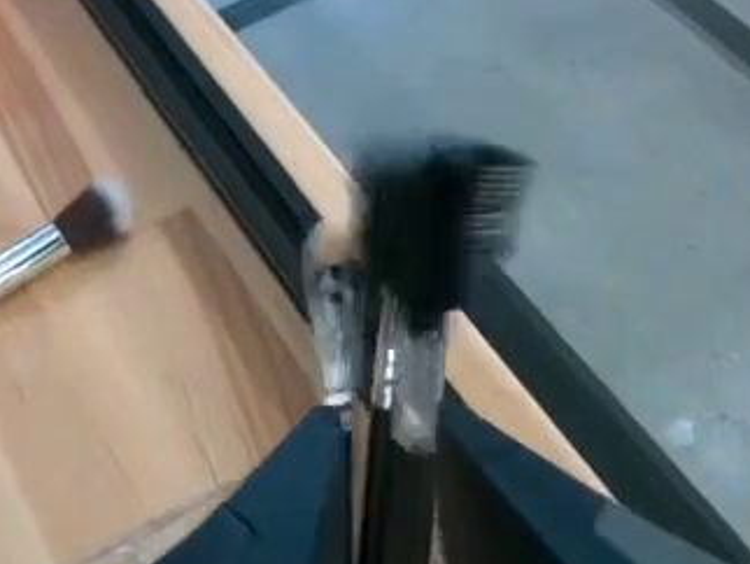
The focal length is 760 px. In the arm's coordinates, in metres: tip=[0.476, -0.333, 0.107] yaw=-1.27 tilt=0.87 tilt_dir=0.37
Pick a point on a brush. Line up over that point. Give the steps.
Brush: at (392, 346)
Going straight down, the gripper lands at: (401, 443)
Offset right in the image: about -0.002 m
Offset up in the image: about 0.008 m
Image right, in the arm's axes = (cos(yaw), sin(yaw)) = (cos(-1.27), sin(-1.27)) = (0.296, -0.955)
Image up, in the arm's axes = (-sin(yaw), cos(yaw)) = (0.955, 0.296)
Move = offset right * image right + offset up * image up = -0.002 * (0.296, -0.955) + 0.008 * (0.955, 0.296) = (0.007, 0.004) m
Goal = tip + move = (0.476, -0.333) + (0.007, 0.004) = (0.483, -0.329) m
Length of the move = sqrt(0.007^2 + 0.004^2) = 0.008 m
Lined up to begin with (within 0.02 m)? 0.008 < 0.02, so yes
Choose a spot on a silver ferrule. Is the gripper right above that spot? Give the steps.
Silver ferrule: at (338, 346)
Going straight down, the gripper lands at: (401, 443)
Offset right in the image: about -0.009 m
Offset up in the image: about 0.012 m
Image right, in the arm's axes = (cos(yaw), sin(yaw)) = (cos(-1.27), sin(-1.27)) = (0.296, -0.955)
Image up, in the arm's axes = (-sin(yaw), cos(yaw)) = (0.955, 0.296)
Move = offset right * image right + offset up * image up = -0.009 * (0.296, -0.955) + 0.012 * (0.955, 0.296) = (0.009, 0.012) m
Goal = tip + move = (0.476, -0.333) + (0.009, 0.012) = (0.485, -0.321) m
Length of the move = sqrt(0.009^2 + 0.012^2) = 0.015 m
Lined up (within 0.02 m)? 0.015 < 0.02, so yes
